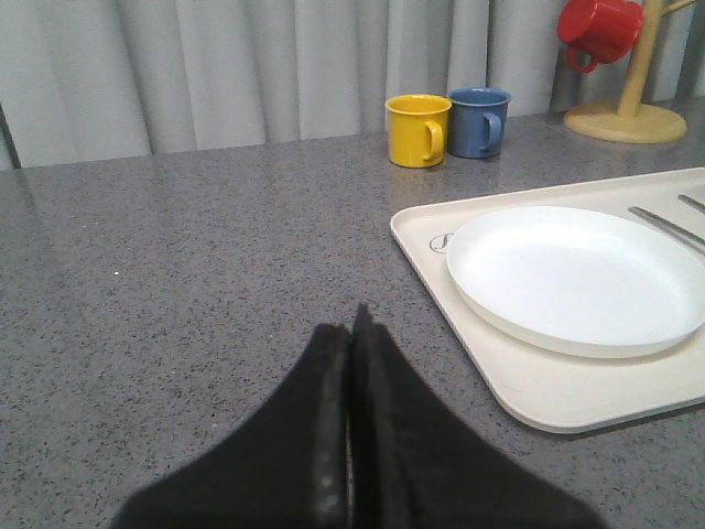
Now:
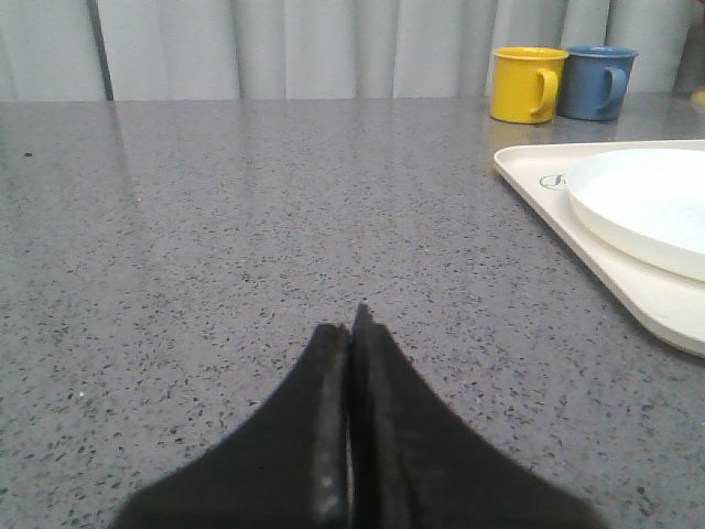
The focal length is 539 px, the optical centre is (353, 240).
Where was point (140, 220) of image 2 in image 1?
[71, 333]
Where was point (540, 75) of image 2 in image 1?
[427, 128]
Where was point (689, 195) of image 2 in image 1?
[549, 249]
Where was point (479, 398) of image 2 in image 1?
hidden
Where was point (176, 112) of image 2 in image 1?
[88, 179]
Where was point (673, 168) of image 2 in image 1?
[537, 223]
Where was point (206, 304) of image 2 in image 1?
[146, 429]
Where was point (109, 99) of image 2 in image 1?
[16, 167]
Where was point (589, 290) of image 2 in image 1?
[465, 368]
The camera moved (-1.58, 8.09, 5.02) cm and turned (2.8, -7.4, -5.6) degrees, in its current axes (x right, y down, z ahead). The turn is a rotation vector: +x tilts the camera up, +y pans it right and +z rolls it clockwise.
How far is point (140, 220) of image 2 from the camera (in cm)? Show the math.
In image 1: (71, 333)
Lens distortion: small
Without the rotation = (71, 333) rotated by (-2.8, 7.4, 5.6) degrees = (144, 331)
Parallax in y = 331 - 220 = 111 px
Pixels from centre = 331 - 240 = 91 px
Depth = (focal length × move down - pixels from centre × move ahead) / parallax = (539 × 8.09 - 91 × 5.02) / 111 = (4360.51 - 456.82) / 111 = 3903.69 / 111 = 35.2 cm
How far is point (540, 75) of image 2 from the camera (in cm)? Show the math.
In image 1: (427, 128)
Lens distortion: small
Without the rotation = (427, 128) rotated by (-2.8, 7.4, 5.6) degrees = (508, 164)
Parallax in y = 164 - 75 = 89 px
Pixels from centre = 164 - 240 = -76 px
Depth = (focal length × move down - pixels from centre × move ahead) / parallax = (539 × 8.09 - (-76) × 5.02) / 89 = (4360.51 - (-381.52)) / 89 = 4742.03 / 89 = 53.3 cm
